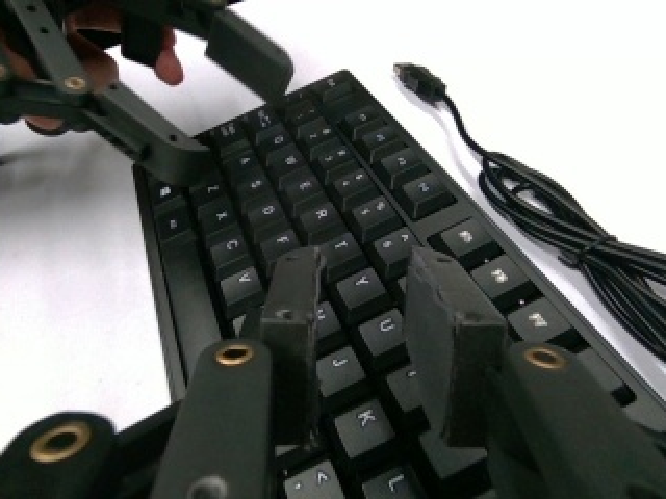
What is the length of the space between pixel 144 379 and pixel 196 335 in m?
0.032

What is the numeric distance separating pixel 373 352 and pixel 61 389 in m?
0.127

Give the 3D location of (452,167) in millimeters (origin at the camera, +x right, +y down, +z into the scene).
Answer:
(55, -38, 211)

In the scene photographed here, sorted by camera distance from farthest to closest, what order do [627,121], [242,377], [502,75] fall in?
[502,75], [627,121], [242,377]

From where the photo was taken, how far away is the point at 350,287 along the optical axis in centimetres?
15.6

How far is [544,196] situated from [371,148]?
73 mm

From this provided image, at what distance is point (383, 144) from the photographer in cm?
19.7

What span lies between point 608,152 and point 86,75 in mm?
213

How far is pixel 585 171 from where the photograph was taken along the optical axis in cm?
19.4

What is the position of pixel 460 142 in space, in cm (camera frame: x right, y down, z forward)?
(6.2, -5.2, 22.0)

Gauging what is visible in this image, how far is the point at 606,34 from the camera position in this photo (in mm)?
250

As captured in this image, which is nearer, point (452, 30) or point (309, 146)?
point (309, 146)

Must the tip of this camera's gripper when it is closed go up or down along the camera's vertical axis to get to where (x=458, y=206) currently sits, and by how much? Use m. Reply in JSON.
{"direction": "up", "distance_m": 0.025}

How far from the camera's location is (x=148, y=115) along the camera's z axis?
16.5 cm

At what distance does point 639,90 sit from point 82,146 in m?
0.312

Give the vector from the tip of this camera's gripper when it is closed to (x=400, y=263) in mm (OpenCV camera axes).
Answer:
(18, -4, 46)

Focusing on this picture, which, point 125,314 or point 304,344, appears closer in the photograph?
point 304,344

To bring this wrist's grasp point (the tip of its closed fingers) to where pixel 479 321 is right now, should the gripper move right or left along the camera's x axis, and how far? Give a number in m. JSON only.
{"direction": "right", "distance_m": 0.018}

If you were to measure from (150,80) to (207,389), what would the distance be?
0.314 metres

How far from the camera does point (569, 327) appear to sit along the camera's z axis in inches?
5.18

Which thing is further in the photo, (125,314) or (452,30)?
(452,30)

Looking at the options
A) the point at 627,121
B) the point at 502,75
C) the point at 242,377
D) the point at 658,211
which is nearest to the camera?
the point at 242,377

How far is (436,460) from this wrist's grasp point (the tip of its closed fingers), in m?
0.052

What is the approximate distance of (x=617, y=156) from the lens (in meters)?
0.196

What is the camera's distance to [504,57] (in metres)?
0.256

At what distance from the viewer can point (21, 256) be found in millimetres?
227

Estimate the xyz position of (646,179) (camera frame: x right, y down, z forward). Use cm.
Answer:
(12.6, -2.8, 18.6)
